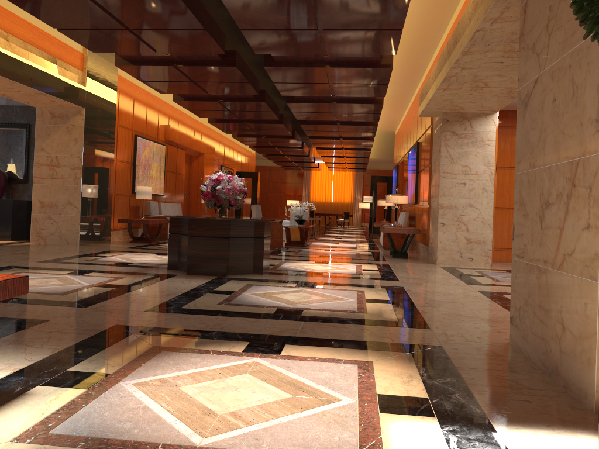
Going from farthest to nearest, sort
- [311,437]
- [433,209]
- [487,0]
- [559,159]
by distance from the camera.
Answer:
[433,209], [487,0], [559,159], [311,437]

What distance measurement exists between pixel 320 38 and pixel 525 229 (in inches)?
188

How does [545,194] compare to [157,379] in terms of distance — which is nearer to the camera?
[157,379]

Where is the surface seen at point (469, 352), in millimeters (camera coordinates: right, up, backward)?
(1100, -961, -3354)

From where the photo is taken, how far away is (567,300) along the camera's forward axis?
2.72 m

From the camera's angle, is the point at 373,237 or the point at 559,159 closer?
the point at 559,159

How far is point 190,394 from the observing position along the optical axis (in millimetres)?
2403

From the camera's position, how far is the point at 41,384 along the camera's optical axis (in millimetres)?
2457

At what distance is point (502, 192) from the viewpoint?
10.2m

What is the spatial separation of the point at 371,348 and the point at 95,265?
5041 millimetres

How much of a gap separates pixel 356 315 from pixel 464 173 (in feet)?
18.4

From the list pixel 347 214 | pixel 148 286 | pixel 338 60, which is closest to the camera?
pixel 148 286

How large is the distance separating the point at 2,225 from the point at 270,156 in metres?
14.0

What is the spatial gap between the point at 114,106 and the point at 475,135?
25.2ft

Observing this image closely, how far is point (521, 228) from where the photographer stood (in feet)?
11.5

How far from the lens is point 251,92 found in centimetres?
1076

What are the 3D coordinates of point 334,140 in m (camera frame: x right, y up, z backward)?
(1.19, 2.14, -17.39)

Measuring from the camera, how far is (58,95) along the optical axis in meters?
9.40

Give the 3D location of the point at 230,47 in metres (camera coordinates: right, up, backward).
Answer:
(-1.42, 3.21, -10.61)

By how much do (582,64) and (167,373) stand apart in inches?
105

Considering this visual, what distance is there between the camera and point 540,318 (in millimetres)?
3091

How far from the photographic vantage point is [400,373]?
9.33ft

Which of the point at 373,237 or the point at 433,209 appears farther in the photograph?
the point at 373,237
